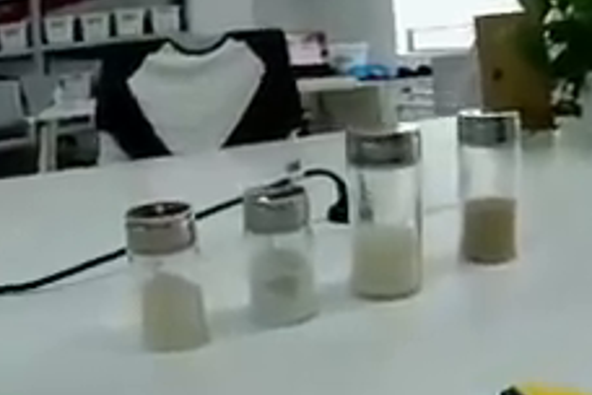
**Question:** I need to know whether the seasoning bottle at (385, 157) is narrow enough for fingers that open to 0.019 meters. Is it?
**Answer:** no

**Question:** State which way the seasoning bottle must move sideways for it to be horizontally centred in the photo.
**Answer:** left

